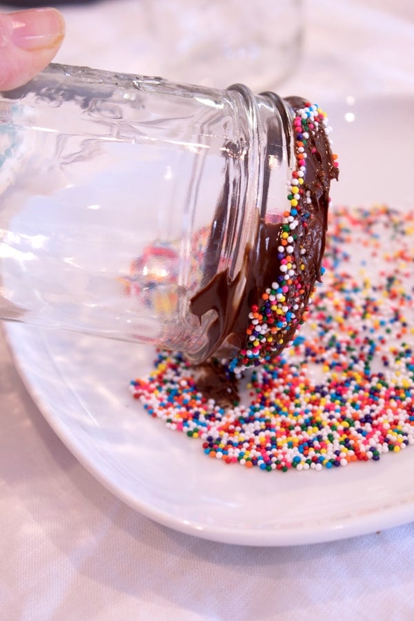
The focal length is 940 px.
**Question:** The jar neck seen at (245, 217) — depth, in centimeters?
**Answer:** I'd estimate 22.9 centimeters.

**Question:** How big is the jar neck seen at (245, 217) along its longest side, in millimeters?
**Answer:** Looks like 66 millimeters.

